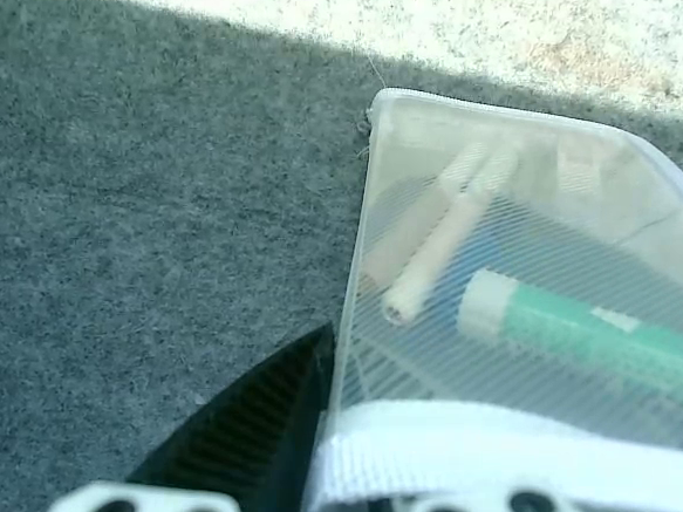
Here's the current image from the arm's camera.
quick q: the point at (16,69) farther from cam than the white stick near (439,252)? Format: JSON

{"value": true}

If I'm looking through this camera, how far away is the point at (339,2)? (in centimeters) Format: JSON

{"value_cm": 25.8}

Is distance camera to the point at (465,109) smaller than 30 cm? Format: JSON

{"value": true}

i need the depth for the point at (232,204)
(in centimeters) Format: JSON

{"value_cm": 26.9}

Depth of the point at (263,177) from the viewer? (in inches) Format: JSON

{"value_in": 10.5}

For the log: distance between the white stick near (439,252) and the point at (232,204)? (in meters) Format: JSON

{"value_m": 0.109}

